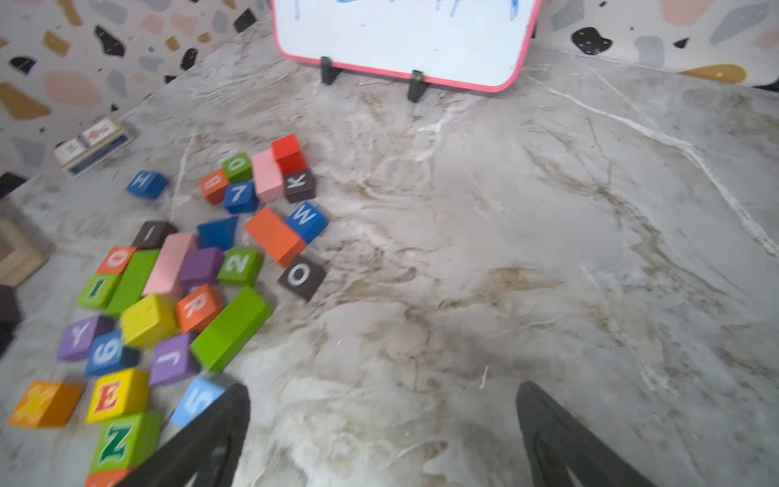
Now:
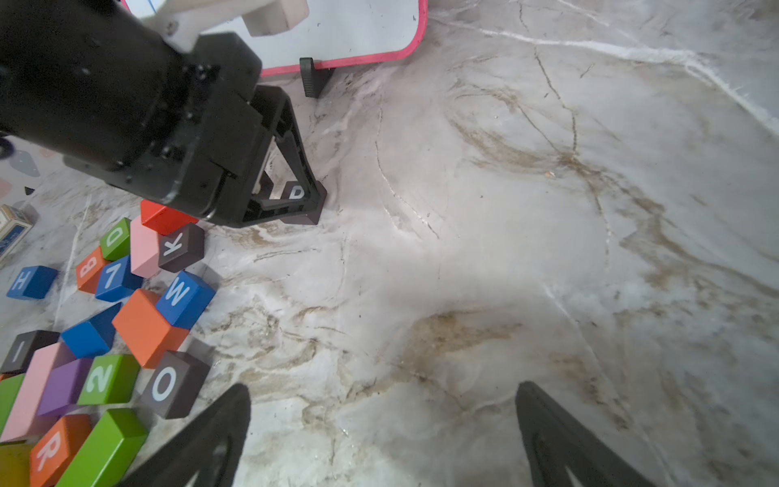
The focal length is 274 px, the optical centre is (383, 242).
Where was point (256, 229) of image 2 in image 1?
[362, 186]
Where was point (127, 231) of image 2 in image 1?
[248, 162]
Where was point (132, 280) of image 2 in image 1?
[254, 201]
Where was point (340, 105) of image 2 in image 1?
[433, 112]
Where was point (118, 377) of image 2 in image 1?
[253, 265]
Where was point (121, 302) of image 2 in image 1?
[238, 216]
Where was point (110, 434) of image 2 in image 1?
[254, 300]
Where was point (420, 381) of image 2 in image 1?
[493, 304]
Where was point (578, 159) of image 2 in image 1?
[610, 192]
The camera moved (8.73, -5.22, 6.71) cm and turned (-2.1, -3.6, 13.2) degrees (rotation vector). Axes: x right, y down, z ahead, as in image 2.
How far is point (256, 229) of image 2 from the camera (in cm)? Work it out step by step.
Match in image 1: (362, 186)
Lens distortion: small
Without the rotation = (362, 186) rotated by (2.1, 3.6, -13.2) degrees = (366, 180)
Parallax in x = 366 − 256 = 110 px
Pixels from centre = 366 − 383 = -17 px
Depth = (focal length × move right − pixels from centre × move ahead) ÷ parallax = (274 × 8.73 − (-17) × 6.71) ÷ 110 = (2392.02 − (-114.07)) ÷ 110 = 2506.09 ÷ 110 = 22.8 cm
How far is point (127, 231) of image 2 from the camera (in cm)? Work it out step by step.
Match in image 1: (248, 162)
Lens distortion: small
Without the rotation = (248, 162) rotated by (2.1, 3.6, -13.2) degrees = (252, 184)
Parallax in x = 252 − 127 = 125 px
Pixels from centre = 252 − 383 = -131 px
Depth = (focal length × move right − pixels from centre × move ahead) ÷ parallax = (274 × 8.73 − (-131) × 6.71) ÷ 125 = (2392.02 − (-879.01)) ÷ 125 = 3271.03 ÷ 125 = 26.2 cm
